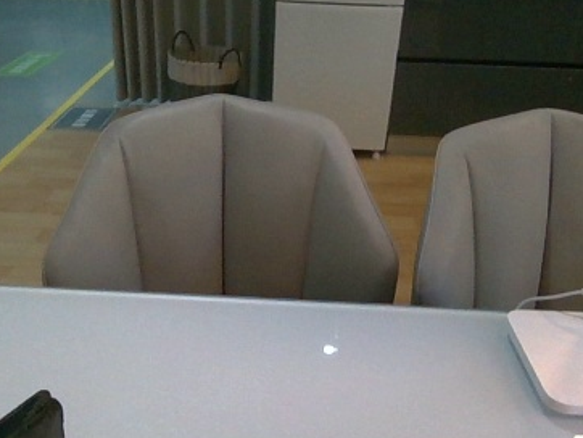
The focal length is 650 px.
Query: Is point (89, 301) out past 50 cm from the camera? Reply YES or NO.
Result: YES.
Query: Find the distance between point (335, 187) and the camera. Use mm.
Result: 902
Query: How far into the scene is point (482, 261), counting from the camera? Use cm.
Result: 90.7
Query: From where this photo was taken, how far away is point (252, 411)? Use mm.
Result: 624
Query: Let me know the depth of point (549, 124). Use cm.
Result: 93.8
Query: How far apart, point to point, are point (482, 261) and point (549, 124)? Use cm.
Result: 21.8
